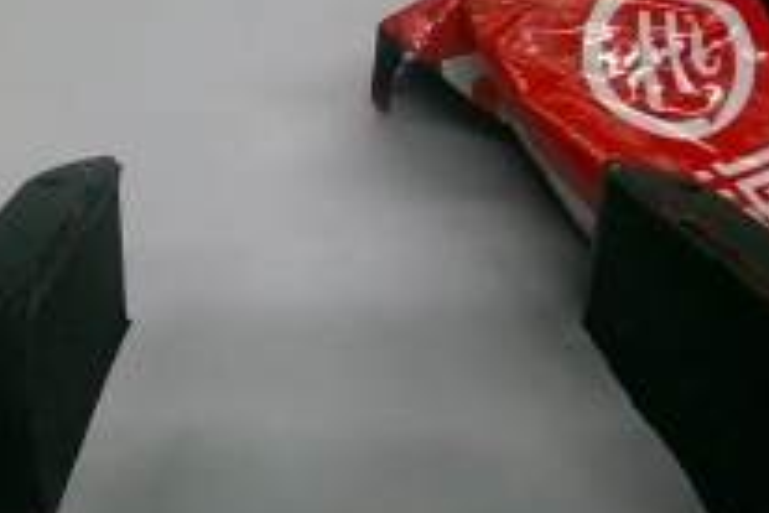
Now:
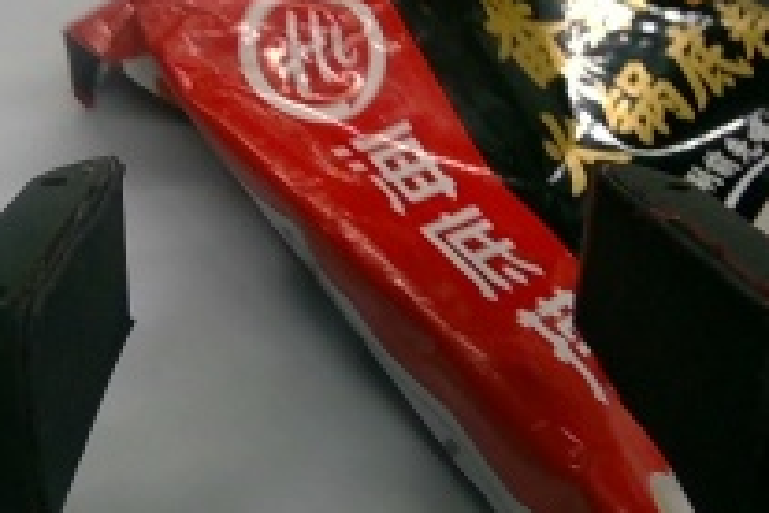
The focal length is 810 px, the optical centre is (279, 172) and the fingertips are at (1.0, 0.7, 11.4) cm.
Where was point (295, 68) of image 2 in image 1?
[646, 75]
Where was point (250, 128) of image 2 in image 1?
[600, 139]
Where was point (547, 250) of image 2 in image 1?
out of view
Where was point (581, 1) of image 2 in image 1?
out of view
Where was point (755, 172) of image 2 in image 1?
out of view
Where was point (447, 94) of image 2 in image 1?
out of view
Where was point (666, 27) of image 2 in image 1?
out of view
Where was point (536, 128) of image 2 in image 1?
out of view
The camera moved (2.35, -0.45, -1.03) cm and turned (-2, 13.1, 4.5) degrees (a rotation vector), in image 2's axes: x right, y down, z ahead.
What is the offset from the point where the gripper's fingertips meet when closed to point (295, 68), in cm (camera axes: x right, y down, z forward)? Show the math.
Same point in image 1: (646, 75)
Lens distortion: small
Corrected for the turn = (646, 75) rotated by (2, -13.1, -4.5) degrees = (433, 34)
Disparity in x = 433 - 295 = 138 px
Pixels from centre = 433 - 279 = 154 px
Depth = (focal length * move right - pixels from centre * move ahead) / disparity = (810 * 2.35 - 154 * (-1.03)) / 138 = (1903.5 - (-158.62)) / 138 = 2062.12 / 138 = 14.9 cm
Right of the camera = (x - centre x) * depth / focal length = (295 - 279) * 14.9 / 810 = 0.3 cm
Down from the camera = (y - centre y) * depth / focal length = (68 - 172) * 14.9 / 810 = -1.9 cm
From the fingertips = (right, down, depth) - fingertips = (0.3, -1.9, 14.9) - (1.0, 0.7, 11.4) = (-0.7, -2.6, 3.5) cm
Is that point where the fingertips would close? no
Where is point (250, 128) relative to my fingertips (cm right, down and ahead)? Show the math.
Same point in image 1: (600, 139)
Lens distortion: small
Corrected for the turn = (600, 139) rotated by (2, -13.1, -4.5) degrees = (397, 97)
Disparity in x = 397 - 250 = 147 px
Pixels from centre = 397 - 279 = 118 px
Depth = (focal length * move right - pixels from centre * move ahead) / disparity = (810 * 2.35 - 118 * (-1.03)) / 147 = (1903.5 - (-121.54)) / 147 = 2025.04 / 147 = 13.8 cm
Right of the camera = (x - centre x) * depth / focal length = (250 - 279) * 13.8 / 810 = -0.5 cm
Down from the camera = (y - centre y) * depth / focal length = (128 - 172) * 13.8 / 810 = -0.7 cm
From the fingertips = (right, down, depth) - fingertips = (-0.5, -0.7, 13.8) - (1.0, 0.7, 11.4) = (-1.5, -1.4, 2.4) cm
Is that point where the fingertips would close? no
